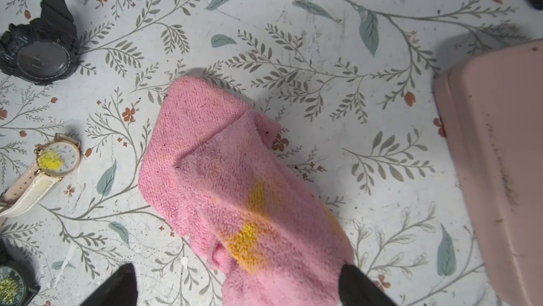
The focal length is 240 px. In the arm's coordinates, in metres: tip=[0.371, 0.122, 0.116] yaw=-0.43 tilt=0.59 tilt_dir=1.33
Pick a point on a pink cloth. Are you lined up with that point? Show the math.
Pink cloth: pixel (235, 197)
Where the gripper would land: (252, 244)
Error right in the picture ~ -0.011 m
Error up in the picture ~ 0.024 m
Picture right, in the arm's axes = (cos(yaw), sin(yaw)) = (cos(-0.43), sin(-0.43)) = (0.909, -0.417)
Picture up, in the arm's axes = (-sin(yaw), cos(yaw)) = (0.417, 0.909)
Move = error right * picture right + error up * picture up = -0.011 * (0.909, -0.417) + 0.024 * (0.417, 0.909) = (0.000, 0.026) m
New position = tip + move = (0.371, 0.122) + (0.000, 0.026) = (0.371, 0.148) m
Length of the move = sqrt(0.000**2 + 0.026**2) = 0.026 m
Lined up (within 0.02 m)? 0.026 >= 0.02, so no
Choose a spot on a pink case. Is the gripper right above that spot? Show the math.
Pink case: pixel (520, 182)
Where the gripper would land: (252, 244)
Error right in the picture ~ 0.168 m
Error up in the picture ~ 0.033 m
Picture right, in the arm's axes = (cos(yaw), sin(yaw)) = (cos(-0.43), sin(-0.43)) = (0.909, -0.417)
Picture up, in the arm's axes = (-sin(yaw), cos(yaw)) = (0.417, 0.909)
Move = error right * picture right + error up * picture up = 0.168 * (0.909, -0.417) + 0.033 * (0.417, 0.909) = (0.166, -0.040) m
New position = tip + move = (0.371, 0.122) + (0.166, -0.040) = (0.537, 0.082) m
Length of the move = sqrt(0.166**2 + (-0.040)**2) = 0.171 m
Lined up (within 0.02 m)? 0.171 >= 0.02, so no
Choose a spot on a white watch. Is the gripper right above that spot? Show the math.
White watch: pixel (58, 156)
Where the gripper would land: (252, 244)
Error right in the picture ~ -0.176 m
Error up in the picture ~ 0.050 m
Picture right, in the arm's axes = (cos(yaw), sin(yaw)) = (cos(-0.43), sin(-0.43)) = (0.909, -0.417)
Picture up, in the arm's axes = (-sin(yaw), cos(yaw)) = (0.417, 0.909)
Move = error right * picture right + error up * picture up = -0.176 * (0.909, -0.417) + 0.050 * (0.417, 0.909) = (-0.139, 0.119) m
New position = tip + move = (0.371, 0.122) + (-0.139, 0.119) = (0.232, 0.241) m
Length of the move = sqrt((-0.139)**2 + 0.119**2) = 0.183 m
Lined up (within 0.02 m)? 0.183 >= 0.02, so no
